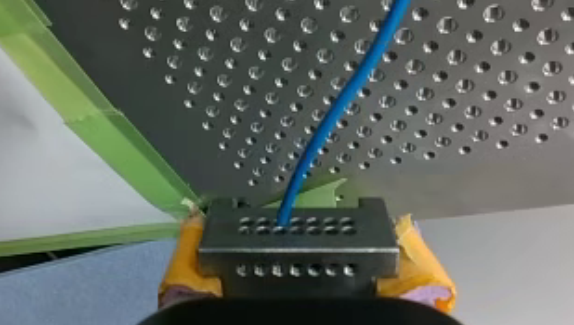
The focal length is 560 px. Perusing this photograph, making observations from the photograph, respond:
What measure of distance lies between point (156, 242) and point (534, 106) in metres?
0.334

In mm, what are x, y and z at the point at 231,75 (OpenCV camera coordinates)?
(-31, -48, 306)

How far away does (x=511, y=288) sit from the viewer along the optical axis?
0.614 meters

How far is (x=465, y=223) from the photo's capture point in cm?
60.9

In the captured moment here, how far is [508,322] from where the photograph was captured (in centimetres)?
65.8

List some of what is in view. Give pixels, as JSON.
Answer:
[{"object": "blue cable", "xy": [355, 80]}]

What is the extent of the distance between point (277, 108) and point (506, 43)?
125 mm

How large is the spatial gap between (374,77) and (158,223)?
24.8 centimetres

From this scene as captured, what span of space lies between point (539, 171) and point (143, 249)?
0.338 metres

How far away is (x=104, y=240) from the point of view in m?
0.507

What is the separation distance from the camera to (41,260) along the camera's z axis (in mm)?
555

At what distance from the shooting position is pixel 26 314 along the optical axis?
1.859 feet

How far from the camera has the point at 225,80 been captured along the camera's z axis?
313mm

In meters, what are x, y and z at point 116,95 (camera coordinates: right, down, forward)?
(-0.102, -0.040, 0.333)

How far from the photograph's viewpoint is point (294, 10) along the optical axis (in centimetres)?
26.5

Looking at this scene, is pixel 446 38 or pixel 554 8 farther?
pixel 446 38

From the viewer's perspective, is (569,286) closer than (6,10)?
No
